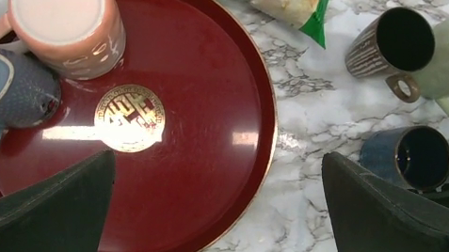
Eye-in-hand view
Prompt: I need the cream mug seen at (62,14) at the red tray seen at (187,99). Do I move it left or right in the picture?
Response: right

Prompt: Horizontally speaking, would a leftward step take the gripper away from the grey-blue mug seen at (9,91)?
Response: nope

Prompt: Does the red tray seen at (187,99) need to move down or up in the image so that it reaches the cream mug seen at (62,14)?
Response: up

